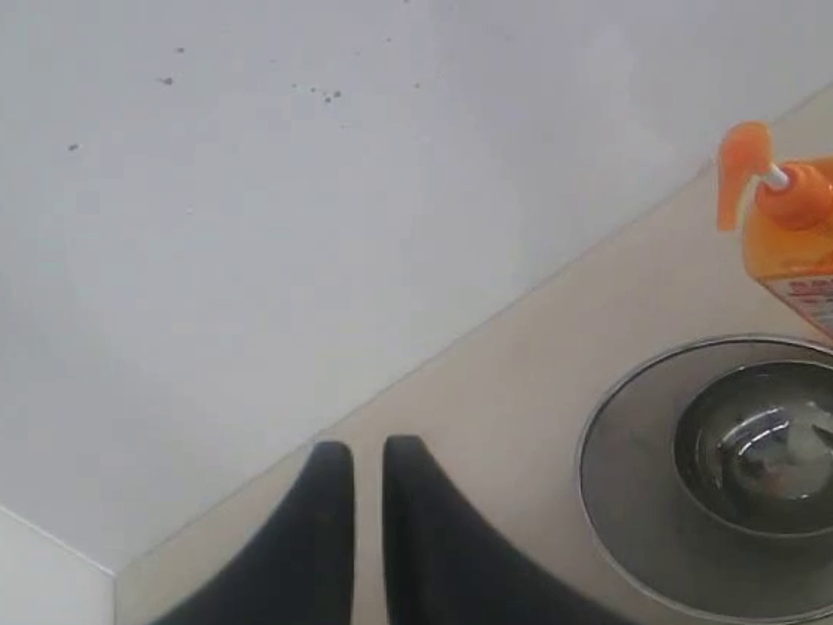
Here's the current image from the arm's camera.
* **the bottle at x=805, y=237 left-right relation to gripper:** Right
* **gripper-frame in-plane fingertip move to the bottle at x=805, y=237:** Right by 25.5 cm, down by 3.1 cm
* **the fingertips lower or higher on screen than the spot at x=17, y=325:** Lower
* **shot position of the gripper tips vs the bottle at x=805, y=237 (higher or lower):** Lower
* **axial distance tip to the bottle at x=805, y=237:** 31.7 cm
